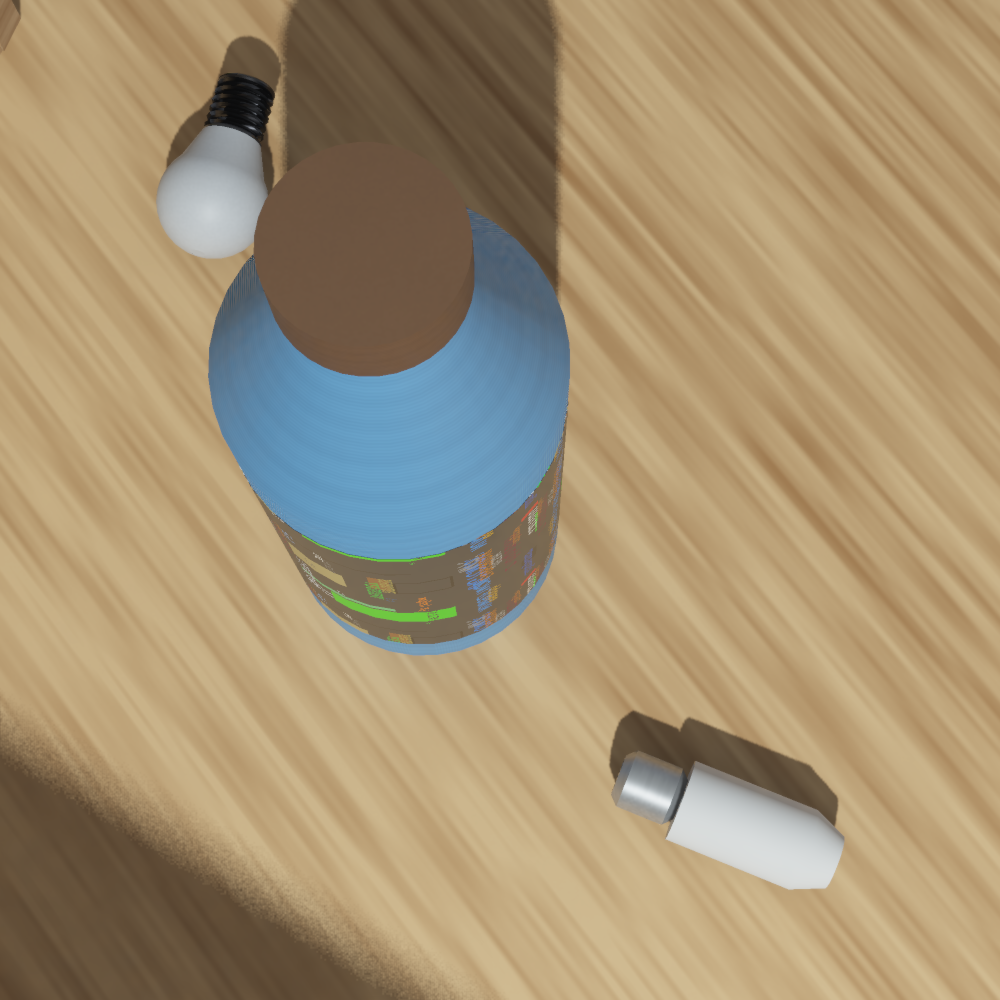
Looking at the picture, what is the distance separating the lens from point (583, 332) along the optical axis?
0.42 m

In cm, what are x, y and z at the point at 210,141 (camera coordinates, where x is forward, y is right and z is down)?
(41.2, -6.5, -8.1)

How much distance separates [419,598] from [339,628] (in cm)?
6.9

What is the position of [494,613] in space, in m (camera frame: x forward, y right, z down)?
(0.381, -0.001, 0.024)

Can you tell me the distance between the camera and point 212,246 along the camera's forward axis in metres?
0.41

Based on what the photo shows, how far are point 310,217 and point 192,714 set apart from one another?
7.00 inches

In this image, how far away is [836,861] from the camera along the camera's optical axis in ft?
1.24

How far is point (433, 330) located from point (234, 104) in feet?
0.61

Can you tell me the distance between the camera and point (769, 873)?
1.243ft

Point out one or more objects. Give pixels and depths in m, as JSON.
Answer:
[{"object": "plug", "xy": [732, 821], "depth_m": 0.377}, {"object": "bottle", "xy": [396, 398], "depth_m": 0.269}]

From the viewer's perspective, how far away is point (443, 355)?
0.877 feet

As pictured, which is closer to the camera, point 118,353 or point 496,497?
point 496,497

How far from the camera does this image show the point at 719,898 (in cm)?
39.1

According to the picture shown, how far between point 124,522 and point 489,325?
164 mm

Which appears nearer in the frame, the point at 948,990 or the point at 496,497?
the point at 496,497

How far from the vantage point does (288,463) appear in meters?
0.29

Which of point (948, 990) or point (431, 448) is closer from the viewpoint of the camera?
point (431, 448)

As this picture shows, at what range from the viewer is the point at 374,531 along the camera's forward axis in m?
0.29
